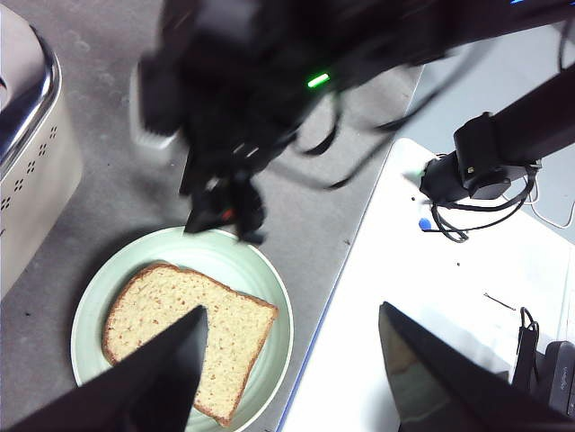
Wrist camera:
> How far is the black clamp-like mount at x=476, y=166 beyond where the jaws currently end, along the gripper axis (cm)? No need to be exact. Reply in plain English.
Approx. 33 centimeters.
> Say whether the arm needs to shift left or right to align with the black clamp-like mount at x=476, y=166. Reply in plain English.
Confirmed: right.
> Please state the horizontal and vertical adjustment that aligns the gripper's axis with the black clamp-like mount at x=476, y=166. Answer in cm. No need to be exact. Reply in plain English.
You'd move 20 centimeters right and 3 centimeters down.
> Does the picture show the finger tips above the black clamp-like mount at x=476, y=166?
No.
